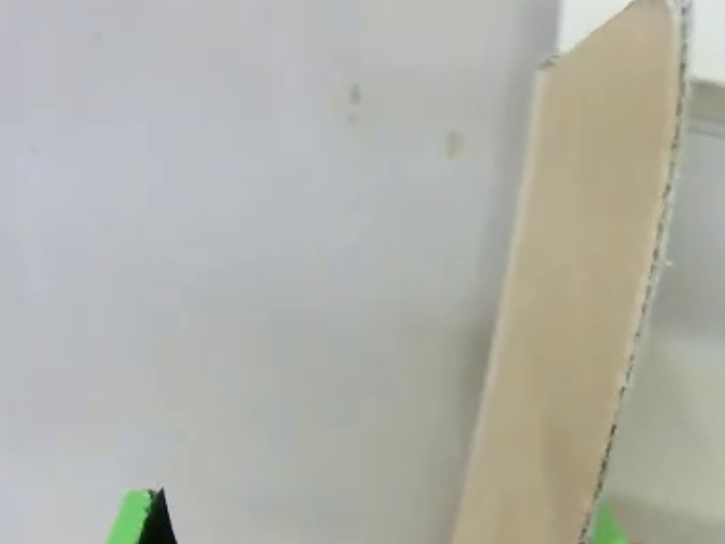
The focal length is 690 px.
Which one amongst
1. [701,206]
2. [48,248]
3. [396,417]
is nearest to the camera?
[701,206]

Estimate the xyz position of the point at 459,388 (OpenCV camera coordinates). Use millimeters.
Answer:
(50, 59, 346)

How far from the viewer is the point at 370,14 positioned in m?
0.344

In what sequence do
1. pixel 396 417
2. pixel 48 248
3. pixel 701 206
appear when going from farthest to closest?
pixel 48 248
pixel 396 417
pixel 701 206

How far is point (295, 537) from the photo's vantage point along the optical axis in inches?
15.46

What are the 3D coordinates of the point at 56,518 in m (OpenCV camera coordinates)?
(-0.238, 0.194, 0.480)

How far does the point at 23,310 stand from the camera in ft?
1.541

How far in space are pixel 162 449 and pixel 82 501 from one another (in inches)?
4.01

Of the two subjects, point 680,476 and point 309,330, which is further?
point 309,330

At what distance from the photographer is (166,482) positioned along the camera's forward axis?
1.406 ft

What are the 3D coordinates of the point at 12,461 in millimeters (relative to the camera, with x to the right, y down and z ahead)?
(-282, 154, 495)

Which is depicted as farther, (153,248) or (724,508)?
(153,248)

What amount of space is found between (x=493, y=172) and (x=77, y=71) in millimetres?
288

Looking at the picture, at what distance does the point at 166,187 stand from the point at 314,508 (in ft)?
0.696

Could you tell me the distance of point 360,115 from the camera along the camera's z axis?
352 mm

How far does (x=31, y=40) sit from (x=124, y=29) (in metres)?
0.096

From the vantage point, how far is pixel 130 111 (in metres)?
0.411

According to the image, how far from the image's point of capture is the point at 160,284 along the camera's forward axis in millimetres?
414

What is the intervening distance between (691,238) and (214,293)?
26.2 centimetres

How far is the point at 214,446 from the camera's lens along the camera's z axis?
1.345 ft

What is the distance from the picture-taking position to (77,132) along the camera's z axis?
1.417 feet

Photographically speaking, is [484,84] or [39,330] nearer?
[484,84]

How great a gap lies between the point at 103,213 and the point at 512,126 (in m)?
0.265
